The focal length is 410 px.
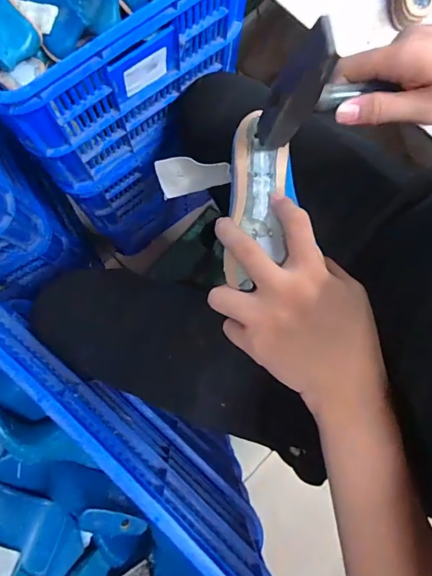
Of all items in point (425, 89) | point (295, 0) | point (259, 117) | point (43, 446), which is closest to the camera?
point (425, 89)

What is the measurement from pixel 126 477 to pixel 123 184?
1.971 ft

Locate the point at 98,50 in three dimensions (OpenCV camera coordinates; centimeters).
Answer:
(-14.5, -29.2, 47.1)

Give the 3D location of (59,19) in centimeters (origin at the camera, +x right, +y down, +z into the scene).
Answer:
(-27.4, -47.1, 66.4)

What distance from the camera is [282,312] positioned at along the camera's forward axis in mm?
310

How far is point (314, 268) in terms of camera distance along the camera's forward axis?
31.5cm

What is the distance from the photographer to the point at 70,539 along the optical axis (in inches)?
24.64

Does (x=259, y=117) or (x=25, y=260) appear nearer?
(x=259, y=117)

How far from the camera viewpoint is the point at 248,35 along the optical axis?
1397 mm

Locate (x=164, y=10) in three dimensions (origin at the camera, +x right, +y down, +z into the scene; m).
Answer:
(-0.066, -0.351, 0.486)

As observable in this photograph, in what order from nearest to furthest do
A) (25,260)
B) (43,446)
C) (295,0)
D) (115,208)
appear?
1. (43,446)
2. (295,0)
3. (25,260)
4. (115,208)

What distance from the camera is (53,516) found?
614mm

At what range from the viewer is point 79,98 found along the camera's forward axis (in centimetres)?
53.4

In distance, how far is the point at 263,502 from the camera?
4.608 ft

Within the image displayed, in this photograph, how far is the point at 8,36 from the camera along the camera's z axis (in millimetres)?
632

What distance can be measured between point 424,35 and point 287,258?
0.598ft

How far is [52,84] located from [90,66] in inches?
2.12

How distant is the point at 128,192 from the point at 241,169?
60.3cm

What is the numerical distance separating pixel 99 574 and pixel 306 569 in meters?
0.93

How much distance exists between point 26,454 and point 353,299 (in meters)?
0.49

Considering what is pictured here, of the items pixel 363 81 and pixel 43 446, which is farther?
pixel 43 446

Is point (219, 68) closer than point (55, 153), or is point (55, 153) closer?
point (55, 153)

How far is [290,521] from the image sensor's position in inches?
54.52
